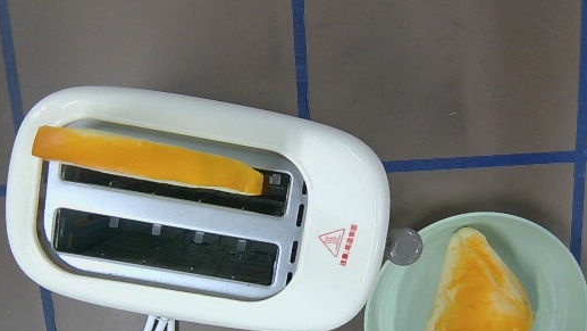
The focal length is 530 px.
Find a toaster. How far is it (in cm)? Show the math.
Location: (285, 261)
Opposite edges: (8, 178), (383, 241)
Span in pixels = √((383 - 8)² + (241 - 178)²) = 380 px
Actual span ≈ 21.8 cm
Distance = focal length × actual span / span in pixels = 530 × 21.8 / 380 = 30.4 cm
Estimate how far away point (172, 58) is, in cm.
44.2
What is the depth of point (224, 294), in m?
0.31
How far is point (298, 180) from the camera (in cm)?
30.3
